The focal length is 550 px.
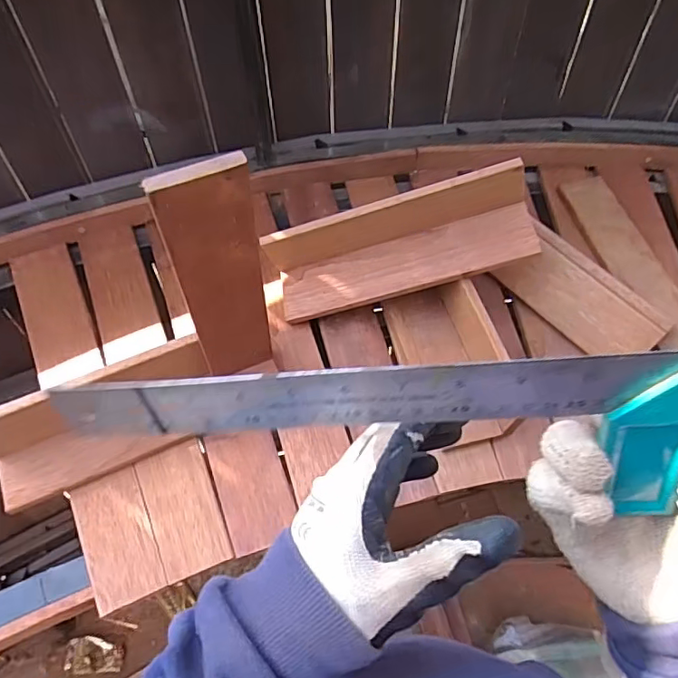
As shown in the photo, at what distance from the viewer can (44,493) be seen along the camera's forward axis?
491mm

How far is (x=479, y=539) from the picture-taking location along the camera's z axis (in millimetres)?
251

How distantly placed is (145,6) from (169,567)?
55.6 cm

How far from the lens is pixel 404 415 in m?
0.256

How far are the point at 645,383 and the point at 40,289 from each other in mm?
613

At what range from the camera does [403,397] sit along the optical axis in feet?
0.816

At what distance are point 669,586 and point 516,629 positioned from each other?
101.9 centimetres

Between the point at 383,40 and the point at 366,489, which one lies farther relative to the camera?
the point at 383,40

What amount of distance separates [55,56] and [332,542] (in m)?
0.582

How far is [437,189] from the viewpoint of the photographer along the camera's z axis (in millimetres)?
548

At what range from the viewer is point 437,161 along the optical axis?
736 mm

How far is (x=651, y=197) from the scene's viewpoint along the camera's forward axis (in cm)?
73.9

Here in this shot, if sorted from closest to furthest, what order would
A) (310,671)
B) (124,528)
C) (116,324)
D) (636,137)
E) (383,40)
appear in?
(310,671) → (124,528) → (116,324) → (383,40) → (636,137)

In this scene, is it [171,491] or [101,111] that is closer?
[171,491]

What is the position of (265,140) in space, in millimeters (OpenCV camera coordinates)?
(-91, -245, 676)

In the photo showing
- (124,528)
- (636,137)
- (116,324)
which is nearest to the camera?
(124,528)

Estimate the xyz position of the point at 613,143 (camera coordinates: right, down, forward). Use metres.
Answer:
(0.385, -0.275, 0.770)

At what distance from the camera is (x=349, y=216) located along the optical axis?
565 mm

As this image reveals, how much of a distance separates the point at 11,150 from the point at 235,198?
0.417 meters

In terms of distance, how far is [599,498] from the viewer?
25.2 cm

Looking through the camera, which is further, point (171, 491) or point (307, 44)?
point (307, 44)

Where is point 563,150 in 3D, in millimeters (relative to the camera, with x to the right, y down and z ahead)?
(306, -256, 747)

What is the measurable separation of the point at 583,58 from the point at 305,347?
0.536 metres
